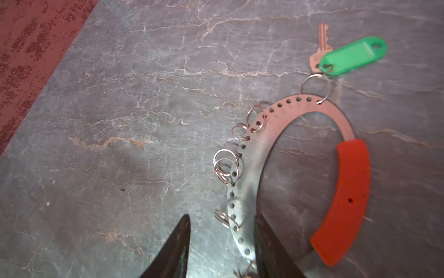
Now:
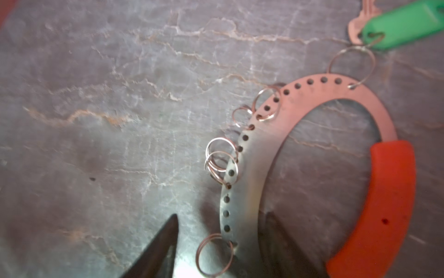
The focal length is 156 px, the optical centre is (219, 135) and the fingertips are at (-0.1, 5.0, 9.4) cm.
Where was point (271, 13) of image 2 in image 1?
[253, 55]
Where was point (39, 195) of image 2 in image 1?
[81, 205]
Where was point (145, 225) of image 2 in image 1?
[164, 223]
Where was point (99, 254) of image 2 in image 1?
[129, 249]
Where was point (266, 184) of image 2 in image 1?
[260, 181]
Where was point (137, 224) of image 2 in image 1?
[158, 222]
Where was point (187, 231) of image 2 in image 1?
[196, 225]
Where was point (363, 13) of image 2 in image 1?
[319, 50]
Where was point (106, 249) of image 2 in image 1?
[134, 245]
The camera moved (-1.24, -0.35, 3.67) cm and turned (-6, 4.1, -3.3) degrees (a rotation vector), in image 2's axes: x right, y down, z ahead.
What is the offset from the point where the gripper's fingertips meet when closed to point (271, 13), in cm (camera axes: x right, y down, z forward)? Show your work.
Same point in image 1: (253, 55)
Lens distortion: small
With the camera's turn undone = (253, 55) rotated by (6, -4.1, 3.3) degrees = (248, 36)
Shift in x = 248 - 271 = -23 px
Pixels from centre = 248 - 219 = 29 px
Depth = (focal length * move right - pixels from centre * move ahead) / shift = (156 * (-1.24) - 29 * 3.67) / (-23) = (-193.44 - 106.43) / (-23) = -299.87 / (-23) = 13.0 cm
Right of the camera ≈ 4.3 cm
Down from the camera ≈ -9.5 cm
Offset = (right, down, depth) - fingertips = (4.3, -9.5, 13.0) - (-0.1, 5.0, 9.4) = (4.4, -14.5, 3.6) cm
Between the fingers? no
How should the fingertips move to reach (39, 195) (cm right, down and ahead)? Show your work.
Same point in image 1: (81, 205)
Lens distortion: small
With the camera's turn undone = (81, 205) rotated by (6, -4.1, 3.3) degrees = (62, 182)
Shift in x = 62 - 39 = 23 px
Pixels from centre = 62 - 219 = -157 px
Depth = (focal length * move right - pixels from centre * move ahead) / shift = (156 * (-1.24) - (-157) * 3.67) / 23 = (-193.44 - (-576.19)) / 23 = 382.75 / 23 = 16.6 cm
Right of the camera ≈ -19.2 cm
Down from the camera ≈ 6.1 cm
Offset = (right, down, depth) - fingertips = (-19.2, 6.1, 16.6) - (-0.1, 5.0, 9.4) = (-19.1, 1.1, 7.2) cm
Between the fingers? no
